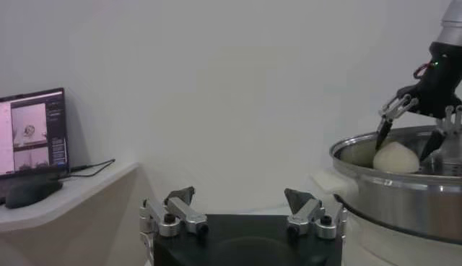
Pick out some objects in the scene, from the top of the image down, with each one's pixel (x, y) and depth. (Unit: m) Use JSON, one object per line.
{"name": "black laptop", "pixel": [33, 135], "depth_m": 0.694}
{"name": "white steamed bun", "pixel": [394, 157], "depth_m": 0.434}
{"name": "black computer mouse", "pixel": [27, 194], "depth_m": 0.452}
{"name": "stainless steel pot", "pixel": [426, 203], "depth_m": 0.250}

